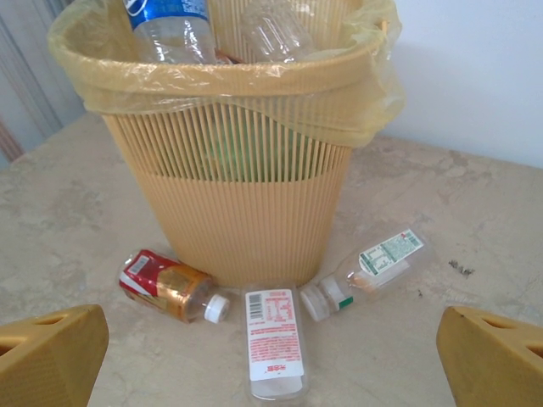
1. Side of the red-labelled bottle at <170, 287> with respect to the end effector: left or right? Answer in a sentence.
To reach the red-labelled bottle at <170, 287>, the hand has to go left.
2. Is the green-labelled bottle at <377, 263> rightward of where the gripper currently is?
yep
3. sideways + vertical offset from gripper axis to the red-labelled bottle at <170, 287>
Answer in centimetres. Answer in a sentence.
The in-plane displacement from the gripper axis to the red-labelled bottle at <170, 287> amounts to 11.4 centimetres left and 18.0 centimetres down.
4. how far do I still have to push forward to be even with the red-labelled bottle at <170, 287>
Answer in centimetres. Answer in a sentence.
Projected onto the approach axis, the distance from the fingertips to the red-labelled bottle at <170, 287> comes to 21.9 centimetres.
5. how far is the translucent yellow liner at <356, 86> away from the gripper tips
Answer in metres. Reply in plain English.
Straight-line range from the fingertips to the translucent yellow liner at <356, 86>: 0.173 metres.
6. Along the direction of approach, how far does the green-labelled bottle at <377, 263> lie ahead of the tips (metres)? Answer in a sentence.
Depth-wise, along the approach, the green-labelled bottle at <377, 263> lies in front of the fingers by 0.242 metres.
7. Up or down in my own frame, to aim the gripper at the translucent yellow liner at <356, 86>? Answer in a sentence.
In the gripper's frame, the vertical direction toward the translucent yellow liner at <356, 86> is up.
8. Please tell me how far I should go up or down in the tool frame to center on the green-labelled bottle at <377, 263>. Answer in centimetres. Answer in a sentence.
The gripper's vertical error to the green-labelled bottle at <377, 263>, expressed in its own frame, is 16.3 centimetres down.
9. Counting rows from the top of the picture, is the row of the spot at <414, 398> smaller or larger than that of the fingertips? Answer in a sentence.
The row number is larger for the spot at <414, 398>.
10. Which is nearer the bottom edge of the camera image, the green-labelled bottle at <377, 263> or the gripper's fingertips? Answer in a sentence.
The gripper's fingertips are nearer the bottom of the camera image than the green-labelled bottle at <377, 263>.
